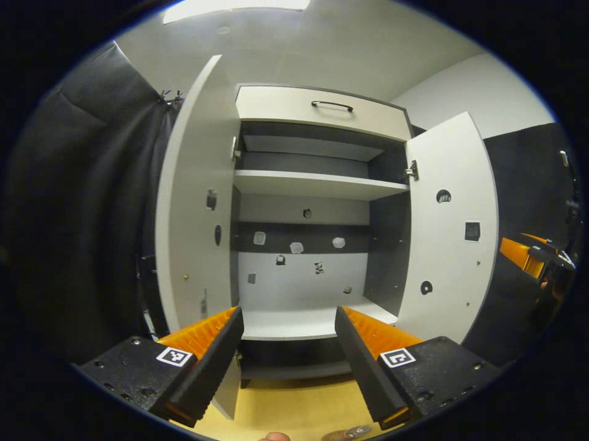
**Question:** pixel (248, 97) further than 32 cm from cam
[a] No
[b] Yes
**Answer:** b

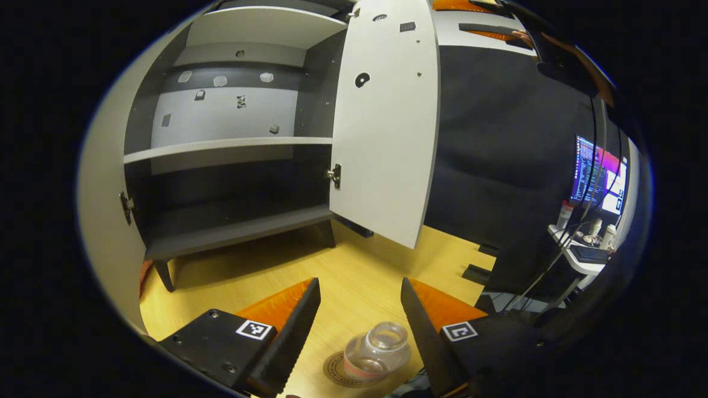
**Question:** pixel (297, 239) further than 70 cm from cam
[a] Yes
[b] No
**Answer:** b

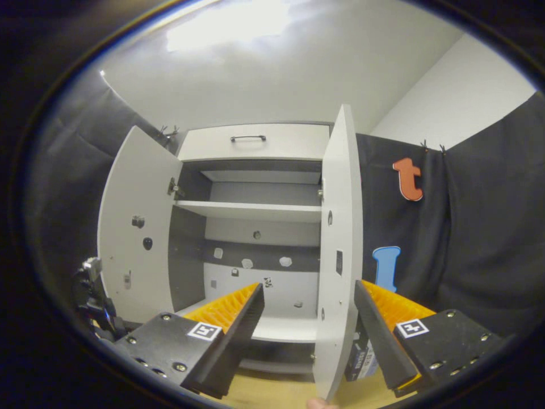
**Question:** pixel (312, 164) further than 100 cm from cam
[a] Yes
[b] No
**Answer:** b

